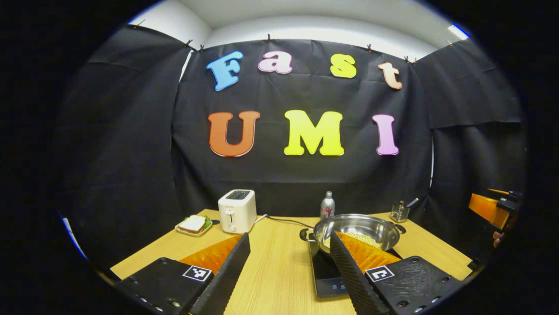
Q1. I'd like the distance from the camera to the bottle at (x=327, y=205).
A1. 602 mm

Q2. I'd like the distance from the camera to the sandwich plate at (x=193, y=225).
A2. 536 mm

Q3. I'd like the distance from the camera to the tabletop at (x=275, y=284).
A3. 284 mm

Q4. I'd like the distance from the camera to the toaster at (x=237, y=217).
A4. 561 mm

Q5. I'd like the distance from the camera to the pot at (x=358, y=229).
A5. 459 mm

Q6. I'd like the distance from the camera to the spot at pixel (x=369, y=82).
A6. 862 mm

